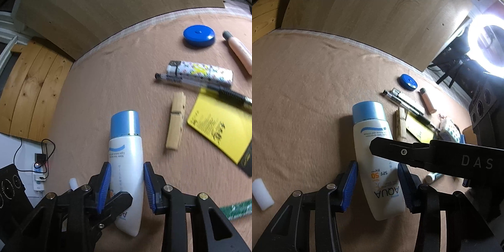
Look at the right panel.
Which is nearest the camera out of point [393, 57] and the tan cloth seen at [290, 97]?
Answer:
I'd say the tan cloth seen at [290, 97].
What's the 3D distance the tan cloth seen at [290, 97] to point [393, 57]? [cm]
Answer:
Best guess: 33.3 centimeters.
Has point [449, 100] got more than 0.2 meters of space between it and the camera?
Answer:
Yes.
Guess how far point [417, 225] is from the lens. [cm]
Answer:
Its depth is about 12.4 centimeters.
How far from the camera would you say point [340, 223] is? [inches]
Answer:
Its depth is about 3.7 inches.
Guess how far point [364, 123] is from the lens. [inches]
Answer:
Maybe 5.5 inches.
